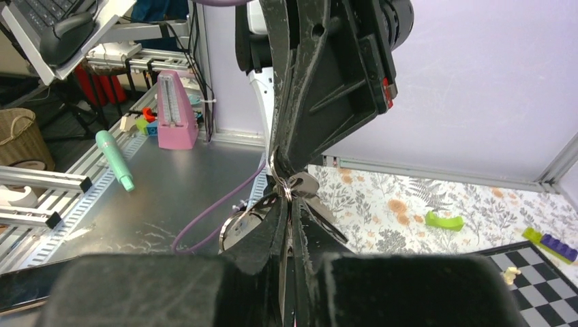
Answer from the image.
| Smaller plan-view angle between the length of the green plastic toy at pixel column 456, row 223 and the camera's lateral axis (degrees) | 15° |
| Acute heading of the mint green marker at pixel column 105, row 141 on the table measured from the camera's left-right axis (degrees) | 53° |
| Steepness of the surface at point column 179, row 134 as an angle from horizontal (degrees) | 82° |
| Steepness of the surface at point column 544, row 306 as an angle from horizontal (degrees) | 1° |
